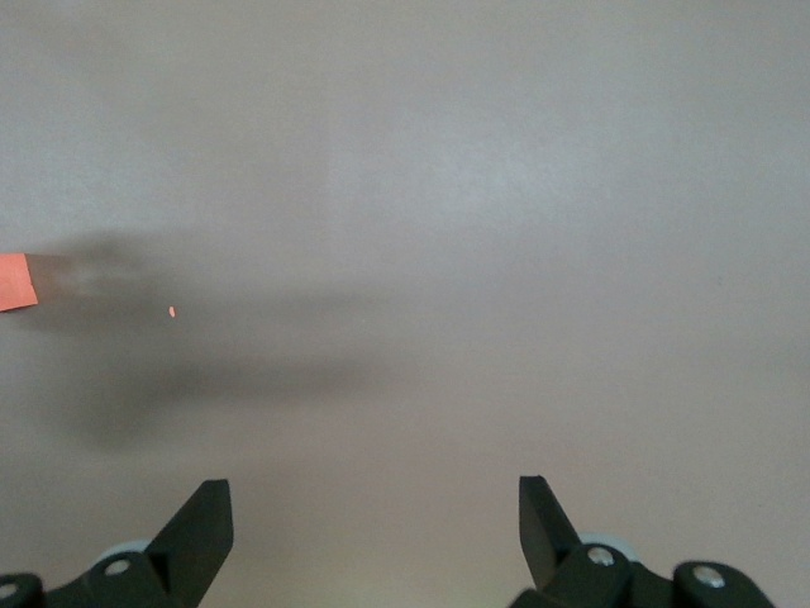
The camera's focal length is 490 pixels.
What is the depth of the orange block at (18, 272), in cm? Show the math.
Actual size ≈ 6.3 cm
Edge pixels: (18, 253), (18, 307)
Size in pixels = 307 - 253 = 54 px
Depth = focal length × actual size / size in pixels = 490 × 6.3 / 54 = 57.2 cm
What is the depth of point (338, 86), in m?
0.55
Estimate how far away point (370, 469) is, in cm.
62.9
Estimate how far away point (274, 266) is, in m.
0.58
